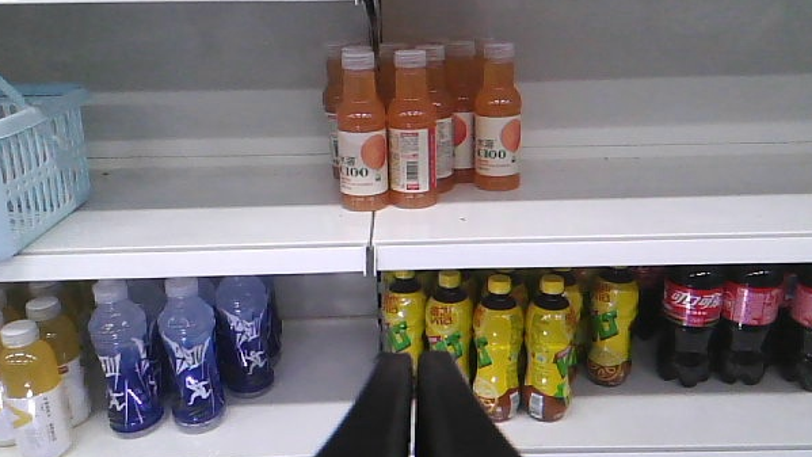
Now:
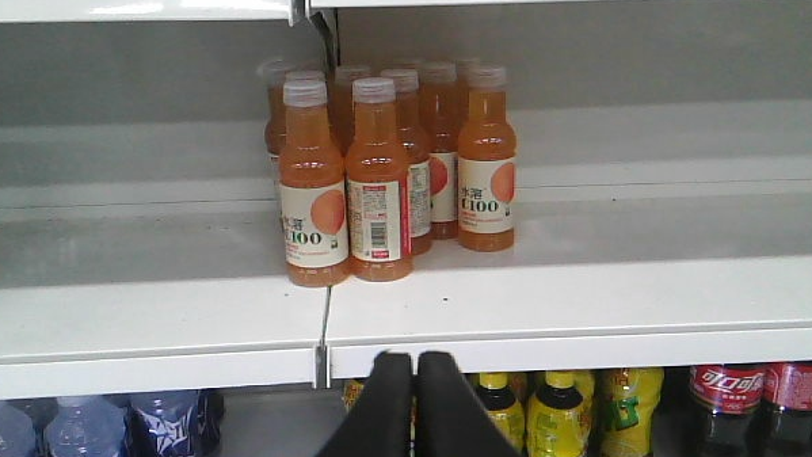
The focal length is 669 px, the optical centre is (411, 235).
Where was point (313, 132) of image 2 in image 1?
[364, 89]
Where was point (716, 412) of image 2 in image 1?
[682, 326]
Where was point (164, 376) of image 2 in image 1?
[255, 264]
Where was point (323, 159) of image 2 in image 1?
[371, 110]
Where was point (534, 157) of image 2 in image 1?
[537, 122]
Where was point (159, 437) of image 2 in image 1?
[238, 333]
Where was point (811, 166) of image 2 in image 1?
[772, 131]
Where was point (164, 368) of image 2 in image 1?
[255, 258]
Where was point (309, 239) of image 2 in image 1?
[359, 173]
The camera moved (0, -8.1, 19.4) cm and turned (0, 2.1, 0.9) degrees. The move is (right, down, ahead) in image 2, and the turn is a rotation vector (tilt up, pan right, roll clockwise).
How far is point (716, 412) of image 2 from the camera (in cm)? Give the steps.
Match in image 1: (682, 326)
Lens distortion: small
Without the rotation = (682, 326) rotated by (0, -2.1, -0.9) degrees = (655, 321)
Parallax in y = 321 − 412 = -91 px
Pixels from centre = 321 − 235 = 86 px
Depth = (focal length × move down − pixels from centre × move ahead) ÷ parallax = (669 × (-8.1) − 86 × 19.4) ÷ (-91) = (-5418.9 − 1668.4) ÷ (-91) = -7087.3 ÷ (-91) = 77.9 cm
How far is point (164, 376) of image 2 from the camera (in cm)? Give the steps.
Match in image 1: (255, 264)
Lens distortion: small
Without the rotation = (255, 264) rotated by (0, -2.1, -0.9) degrees = (229, 267)
Parallax in y = 267 − 376 = -109 px
Pixels from centre = 267 − 235 = 32 px
Depth = (focal length × move down − pixels from centre × move ahead) ÷ parallax = (669 × (-8.1) − 32 × 19.4) ÷ (-109) = (-5418.9 − 620.8) ÷ (-109) = -6039.7 ÷ (-109) = 55.4 cm
